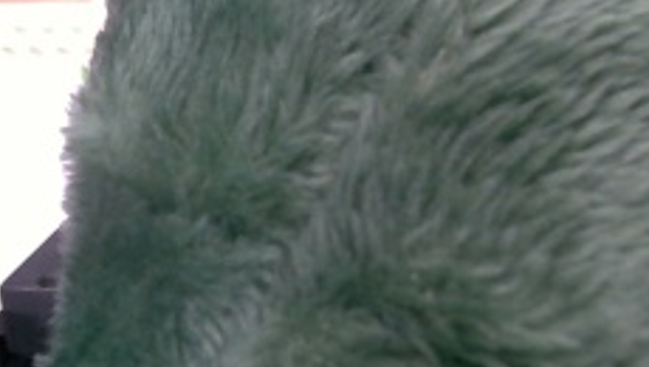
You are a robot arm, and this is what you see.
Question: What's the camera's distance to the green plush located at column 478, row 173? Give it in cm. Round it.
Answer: Approximately 6cm.

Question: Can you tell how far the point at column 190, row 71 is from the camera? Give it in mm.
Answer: Approximately 69mm.

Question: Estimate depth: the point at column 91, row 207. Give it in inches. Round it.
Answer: The point at column 91, row 207 sits about 3in away.

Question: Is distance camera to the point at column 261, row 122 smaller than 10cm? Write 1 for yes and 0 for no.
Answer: 1

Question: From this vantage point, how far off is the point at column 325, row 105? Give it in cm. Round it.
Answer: Looks like 6cm.

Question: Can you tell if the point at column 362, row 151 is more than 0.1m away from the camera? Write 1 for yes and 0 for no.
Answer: 0

